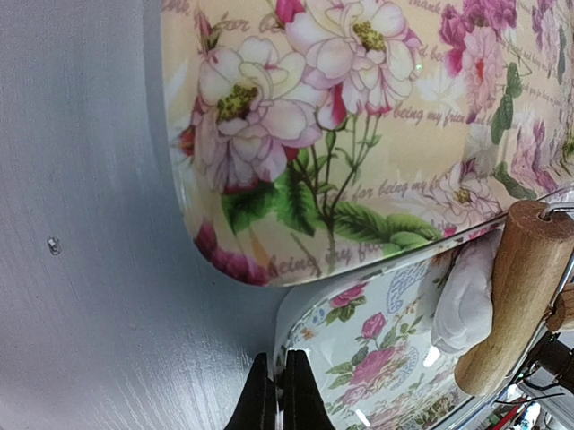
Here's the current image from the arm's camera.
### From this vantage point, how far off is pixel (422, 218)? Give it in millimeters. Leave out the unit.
88

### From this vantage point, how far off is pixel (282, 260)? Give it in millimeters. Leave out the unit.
70

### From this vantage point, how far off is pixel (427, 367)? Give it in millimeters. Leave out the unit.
160

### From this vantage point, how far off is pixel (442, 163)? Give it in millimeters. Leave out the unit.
95

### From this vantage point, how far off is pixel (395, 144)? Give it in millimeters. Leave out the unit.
83

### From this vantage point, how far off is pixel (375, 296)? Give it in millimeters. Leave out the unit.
105

